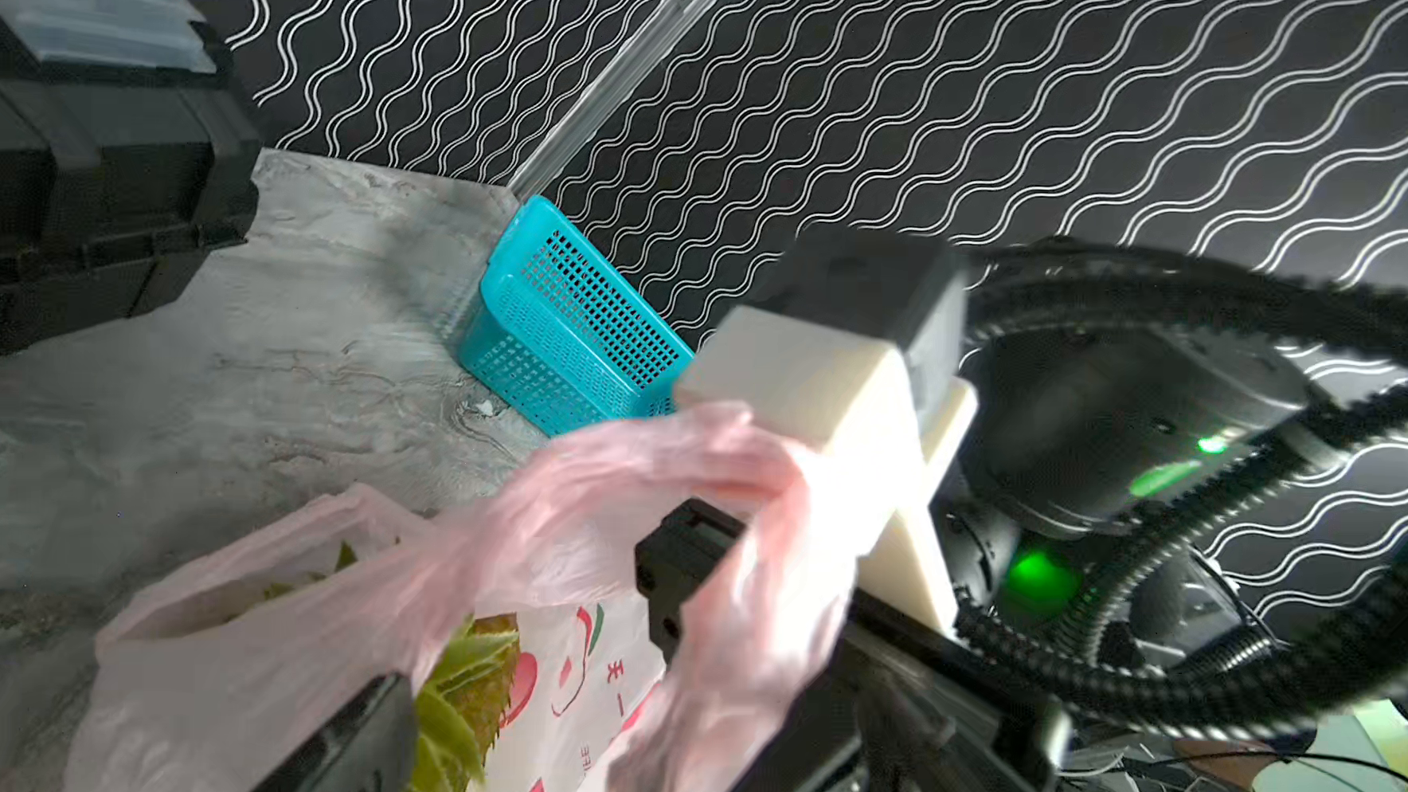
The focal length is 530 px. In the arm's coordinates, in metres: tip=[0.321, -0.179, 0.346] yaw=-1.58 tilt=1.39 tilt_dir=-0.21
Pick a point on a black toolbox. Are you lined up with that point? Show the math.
Black toolbox: pixel (53, 156)
Where the gripper would land, going straight down: below the picture
Error right in the picture ≈ -0.187 m
Error up in the picture ≈ 0.193 m
Picture right, in the arm's axes = (cos(yaw), sin(yaw)) = (cos(-1.58), sin(-1.58)) = (-0.009, -1.000)
Picture up, in the arm's axes = (-sin(yaw), cos(yaw)) = (1.000, -0.009)
Move = error right × picture right + error up × picture up = -0.187 × (-0.009, -1.000) + 0.193 × (1.000, -0.009) = (0.195, 0.185) m
New position = tip + move = (0.321, -0.179) + (0.195, 0.185) = (0.516, 0.006) m
Distance to move = √(0.195² + 0.185²) = 0.269 m
Lined up (within 0.02 m)? 0.269 ≥ 0.02, so no
